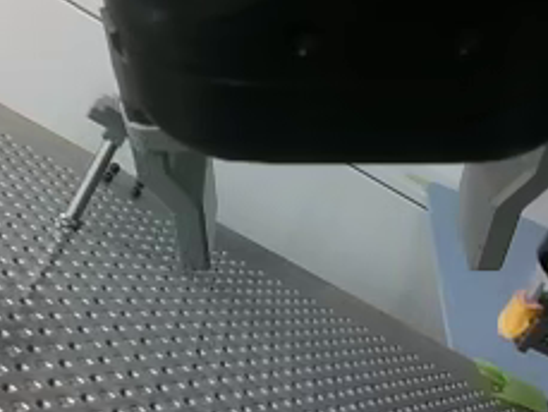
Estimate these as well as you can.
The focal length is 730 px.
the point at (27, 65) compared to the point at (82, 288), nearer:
the point at (82, 288)
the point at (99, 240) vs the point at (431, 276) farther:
the point at (431, 276)
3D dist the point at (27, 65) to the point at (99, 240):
0.66m
